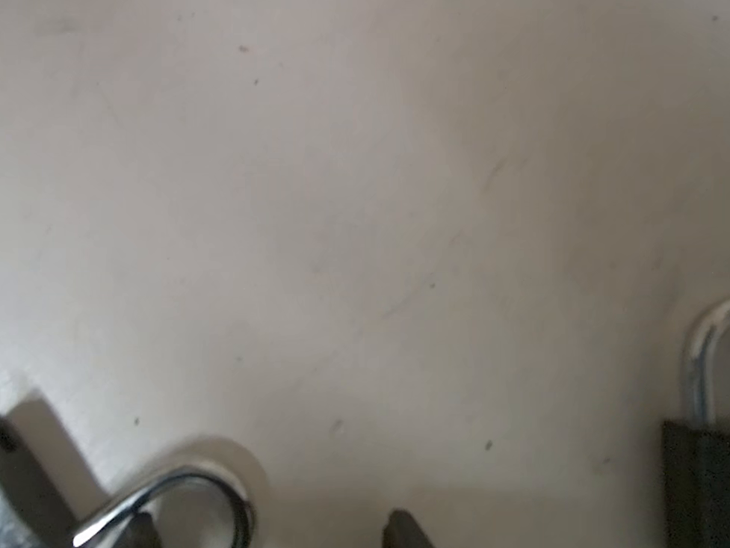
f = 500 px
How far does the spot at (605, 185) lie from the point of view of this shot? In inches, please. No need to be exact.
~5 inches.
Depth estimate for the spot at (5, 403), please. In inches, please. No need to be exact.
~4 inches.
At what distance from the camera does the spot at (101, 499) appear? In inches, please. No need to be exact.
~4 inches.
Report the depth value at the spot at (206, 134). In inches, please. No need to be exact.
~4 inches.
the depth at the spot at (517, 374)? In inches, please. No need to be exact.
~4 inches.
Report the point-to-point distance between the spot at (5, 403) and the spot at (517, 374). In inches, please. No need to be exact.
~4 inches.
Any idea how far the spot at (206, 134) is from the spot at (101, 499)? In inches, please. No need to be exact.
~3 inches.
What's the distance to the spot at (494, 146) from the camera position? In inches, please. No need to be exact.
~4 inches.
